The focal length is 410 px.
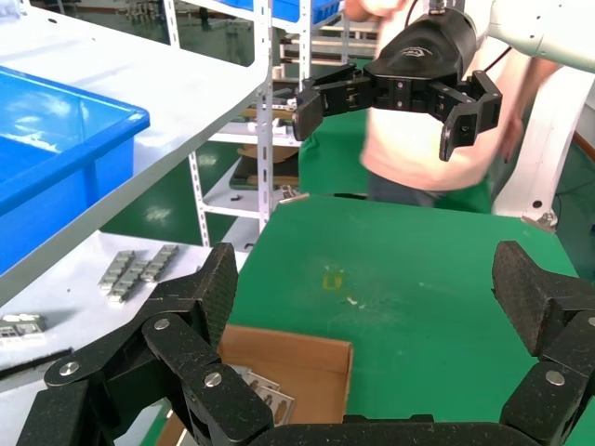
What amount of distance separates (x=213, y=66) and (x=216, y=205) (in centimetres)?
107.6

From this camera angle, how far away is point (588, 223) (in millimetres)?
2334

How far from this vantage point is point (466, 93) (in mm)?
286

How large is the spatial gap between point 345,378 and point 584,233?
7.842ft

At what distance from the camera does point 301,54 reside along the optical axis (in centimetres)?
132.5

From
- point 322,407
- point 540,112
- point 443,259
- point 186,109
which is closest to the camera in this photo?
point 322,407

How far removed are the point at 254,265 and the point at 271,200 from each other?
0.192 m

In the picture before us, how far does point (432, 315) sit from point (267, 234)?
1.143ft

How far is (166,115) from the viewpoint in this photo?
21.26 inches

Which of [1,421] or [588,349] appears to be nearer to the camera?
[588,349]

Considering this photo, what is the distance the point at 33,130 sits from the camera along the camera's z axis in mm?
424

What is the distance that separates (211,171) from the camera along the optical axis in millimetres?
2774

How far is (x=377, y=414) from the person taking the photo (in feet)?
1.554

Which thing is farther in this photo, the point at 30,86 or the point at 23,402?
the point at 23,402

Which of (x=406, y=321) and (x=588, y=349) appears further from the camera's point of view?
(x=406, y=321)

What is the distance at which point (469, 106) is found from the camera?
240mm

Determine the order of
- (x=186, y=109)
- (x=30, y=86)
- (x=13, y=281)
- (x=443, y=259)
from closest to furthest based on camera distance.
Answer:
(x=13, y=281), (x=30, y=86), (x=186, y=109), (x=443, y=259)

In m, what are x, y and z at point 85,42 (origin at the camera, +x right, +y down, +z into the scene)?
(-0.345, -0.297, 0.700)

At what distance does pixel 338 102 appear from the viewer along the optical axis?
1.033ft

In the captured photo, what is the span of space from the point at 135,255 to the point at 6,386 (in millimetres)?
339

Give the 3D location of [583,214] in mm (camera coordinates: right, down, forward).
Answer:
(1833, -58, 2418)

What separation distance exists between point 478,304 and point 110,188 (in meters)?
0.548

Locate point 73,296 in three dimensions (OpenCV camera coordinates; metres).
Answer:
(-0.439, 0.147, 0.839)
